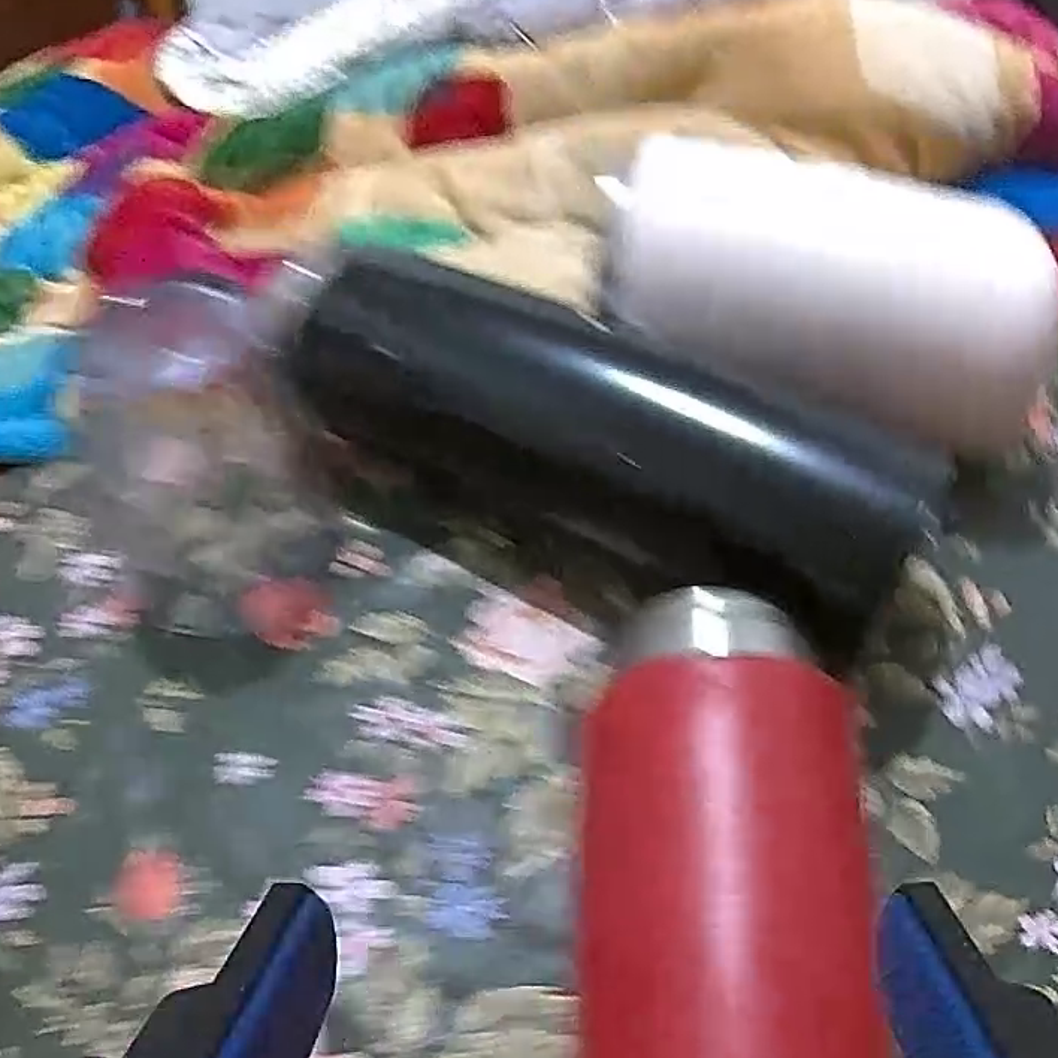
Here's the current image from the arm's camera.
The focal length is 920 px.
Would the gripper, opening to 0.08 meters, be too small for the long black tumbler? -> no
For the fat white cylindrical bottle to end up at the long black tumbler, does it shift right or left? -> left
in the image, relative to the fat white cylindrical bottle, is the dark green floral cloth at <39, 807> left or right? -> left
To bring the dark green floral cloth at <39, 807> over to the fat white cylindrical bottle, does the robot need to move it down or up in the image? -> up
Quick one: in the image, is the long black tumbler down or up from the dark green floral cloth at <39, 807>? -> up
